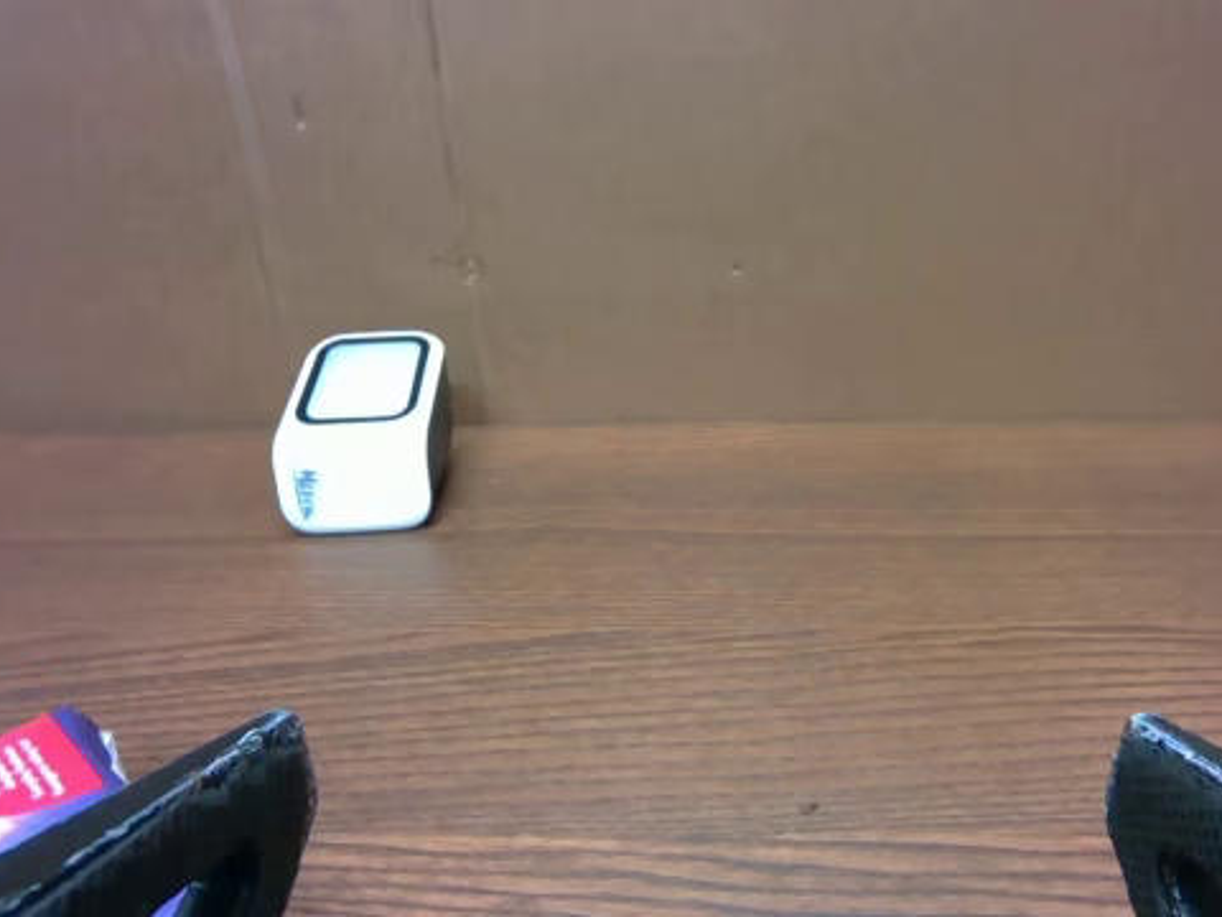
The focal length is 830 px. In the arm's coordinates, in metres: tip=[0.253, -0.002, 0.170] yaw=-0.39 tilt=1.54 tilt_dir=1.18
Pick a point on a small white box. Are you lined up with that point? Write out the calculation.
Small white box: at (365, 431)
Spot straight below the gripper: below the image
Offset right in the image ≈ -0.205 m
Offset up in the image ≈ 0.369 m
Image right, in the arm's axes = (cos(yaw), sin(yaw)) = (cos(-0.39), sin(-0.39)) = (0.925, -0.380)
Image up, in the arm's axes = (-sin(yaw), cos(yaw)) = (0.380, 0.925)
Move = offset right × image right + offset up × image up = -0.205 × (0.925, -0.380) + 0.369 × (0.380, 0.925) = (-0.049, 0.419) m
New position = tip + move = (0.253, -0.002) + (-0.049, 0.419) = (0.204, 0.417) m
Distance to move = √((-0.049)² + 0.419²) = 0.422 m
Lined up (within 0.02 m)? 0.422 ≥ 0.02, so no
